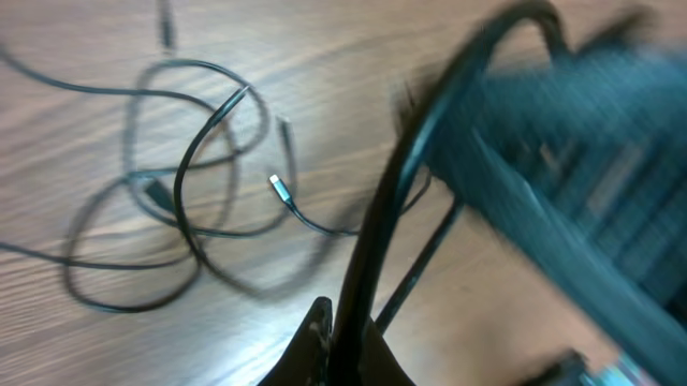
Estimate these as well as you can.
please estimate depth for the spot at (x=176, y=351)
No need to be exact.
337 millimeters

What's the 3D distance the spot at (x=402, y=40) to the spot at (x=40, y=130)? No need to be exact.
365 millimeters

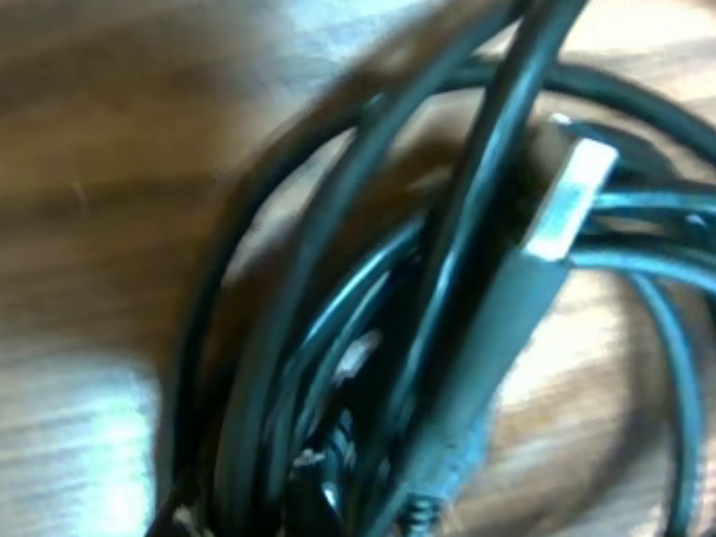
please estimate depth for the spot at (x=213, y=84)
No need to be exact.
91 millimeters

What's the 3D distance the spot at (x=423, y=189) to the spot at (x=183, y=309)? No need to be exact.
40 millimeters

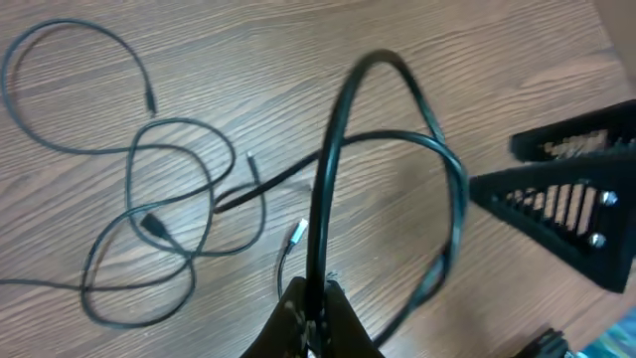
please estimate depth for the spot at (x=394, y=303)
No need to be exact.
439 millimeters

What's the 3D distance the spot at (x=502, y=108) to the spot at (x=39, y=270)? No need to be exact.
665 millimeters

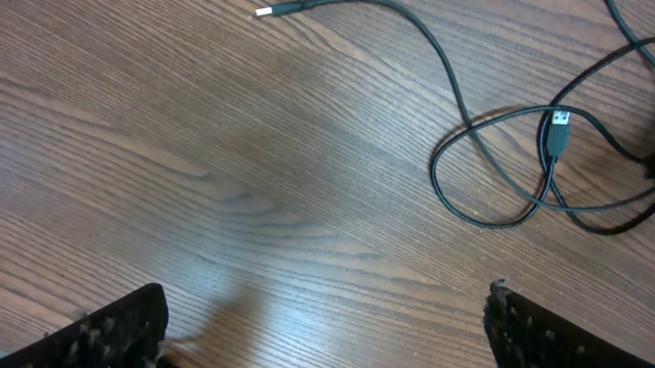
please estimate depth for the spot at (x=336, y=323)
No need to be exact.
341 millimeters

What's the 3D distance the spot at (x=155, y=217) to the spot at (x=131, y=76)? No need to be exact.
129 millimeters

